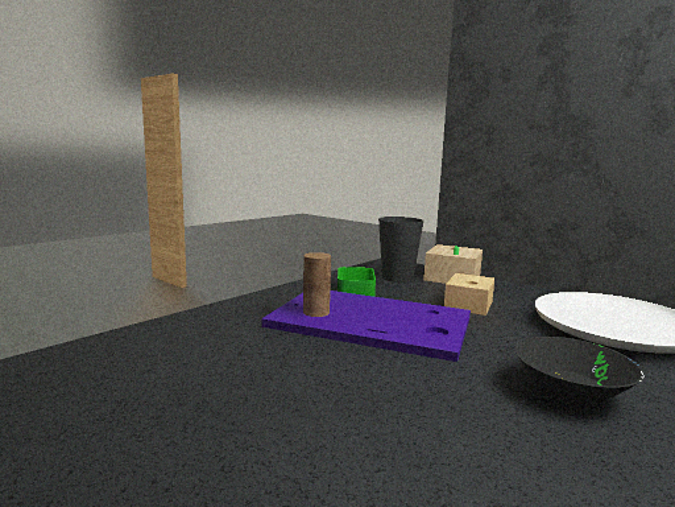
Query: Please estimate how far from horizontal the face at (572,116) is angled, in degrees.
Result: 90 deg.
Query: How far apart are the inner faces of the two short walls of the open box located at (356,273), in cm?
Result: 6.7 centimeters.
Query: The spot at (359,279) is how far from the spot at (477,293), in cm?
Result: 18.2 centimeters.
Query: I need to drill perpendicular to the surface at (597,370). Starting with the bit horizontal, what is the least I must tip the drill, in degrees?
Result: 42 deg.
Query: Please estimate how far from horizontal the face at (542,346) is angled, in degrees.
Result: 52 deg.
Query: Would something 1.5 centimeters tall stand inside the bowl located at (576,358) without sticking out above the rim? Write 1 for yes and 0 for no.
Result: 1
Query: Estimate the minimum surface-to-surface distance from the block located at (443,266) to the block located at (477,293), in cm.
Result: 5.7 centimeters.
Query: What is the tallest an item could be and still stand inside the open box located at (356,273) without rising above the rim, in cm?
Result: 2.2 centimeters.
